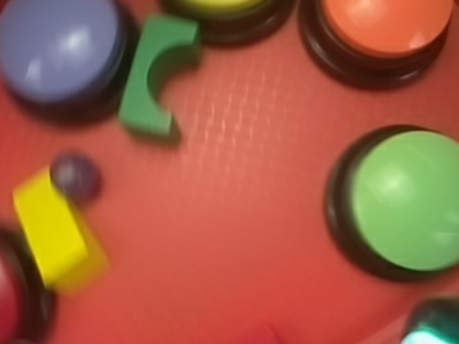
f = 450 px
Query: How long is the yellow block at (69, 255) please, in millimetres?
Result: I'd say 66 mm.
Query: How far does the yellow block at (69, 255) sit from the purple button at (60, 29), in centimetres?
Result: I'd say 12.0 cm.
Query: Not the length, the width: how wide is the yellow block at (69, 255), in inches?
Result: Close to 1.3 in.
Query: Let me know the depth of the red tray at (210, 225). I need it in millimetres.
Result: The red tray at (210, 225) sits about 257 mm away.
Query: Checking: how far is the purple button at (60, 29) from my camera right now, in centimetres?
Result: It's 23.3 cm away.
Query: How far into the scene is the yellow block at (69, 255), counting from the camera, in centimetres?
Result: About 23.6 cm.
